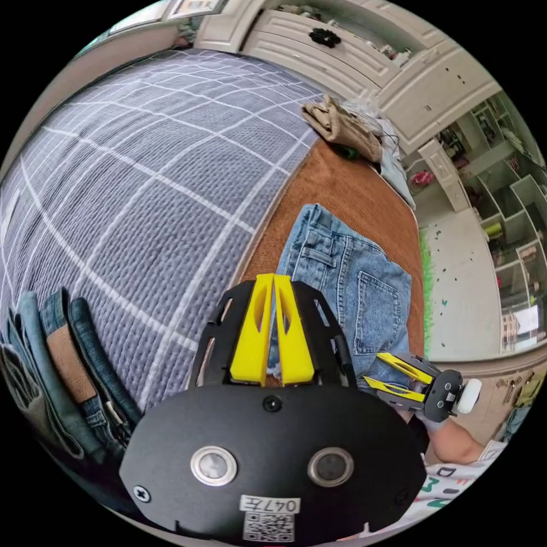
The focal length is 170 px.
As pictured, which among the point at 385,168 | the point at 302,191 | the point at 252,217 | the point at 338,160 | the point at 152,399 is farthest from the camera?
the point at 385,168

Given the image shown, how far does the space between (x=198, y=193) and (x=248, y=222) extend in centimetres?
21.0

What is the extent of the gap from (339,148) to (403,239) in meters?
0.86

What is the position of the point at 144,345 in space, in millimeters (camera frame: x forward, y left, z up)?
(330, 337, -186)

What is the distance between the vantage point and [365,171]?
1.11 meters

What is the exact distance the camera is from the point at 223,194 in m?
0.54

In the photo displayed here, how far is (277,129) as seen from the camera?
2.694ft

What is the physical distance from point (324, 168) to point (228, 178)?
620 millimetres

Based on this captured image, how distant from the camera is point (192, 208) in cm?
48.3

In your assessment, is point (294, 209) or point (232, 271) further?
point (294, 209)

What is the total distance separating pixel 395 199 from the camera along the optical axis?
1.22 metres

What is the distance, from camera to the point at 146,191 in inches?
17.18

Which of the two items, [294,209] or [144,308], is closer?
[144,308]

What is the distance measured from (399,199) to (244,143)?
4.979 ft

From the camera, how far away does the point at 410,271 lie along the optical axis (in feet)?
3.17

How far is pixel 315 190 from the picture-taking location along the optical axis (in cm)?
75.5

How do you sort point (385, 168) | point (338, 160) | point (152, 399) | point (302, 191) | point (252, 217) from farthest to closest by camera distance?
1. point (385, 168)
2. point (338, 160)
3. point (302, 191)
4. point (252, 217)
5. point (152, 399)

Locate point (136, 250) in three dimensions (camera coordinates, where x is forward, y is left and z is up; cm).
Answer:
(39.1, 40.7, 6.9)

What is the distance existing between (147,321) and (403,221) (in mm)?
1764

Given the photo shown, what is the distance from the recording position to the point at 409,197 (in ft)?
4.48

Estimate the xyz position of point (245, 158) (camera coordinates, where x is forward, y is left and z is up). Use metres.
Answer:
(0.646, 0.131, 0.526)

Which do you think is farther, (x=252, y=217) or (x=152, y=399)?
(x=252, y=217)

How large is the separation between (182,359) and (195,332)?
0.08 m
